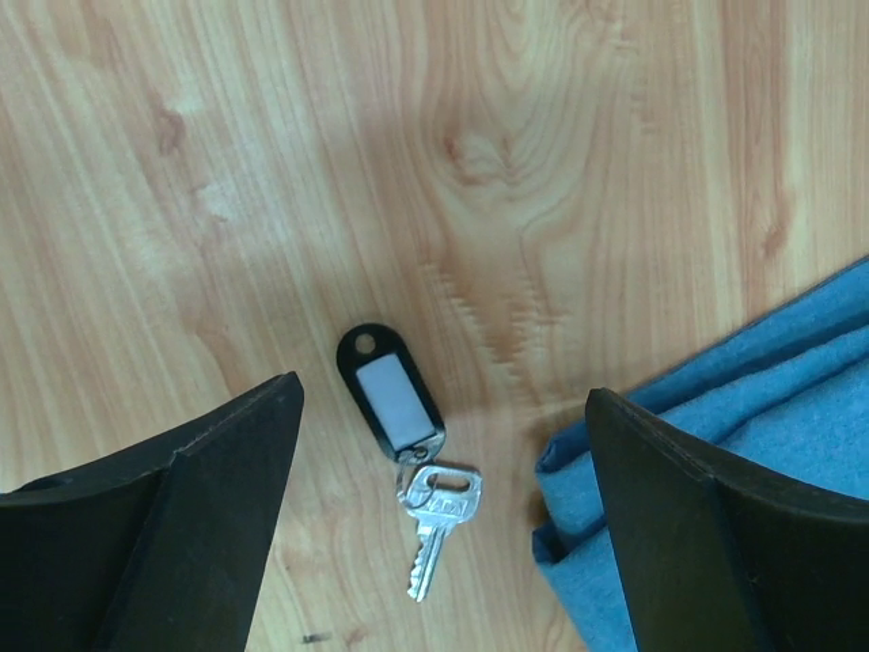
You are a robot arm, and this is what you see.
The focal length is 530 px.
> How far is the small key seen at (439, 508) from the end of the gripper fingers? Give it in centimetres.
5.0
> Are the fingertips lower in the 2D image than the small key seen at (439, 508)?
no
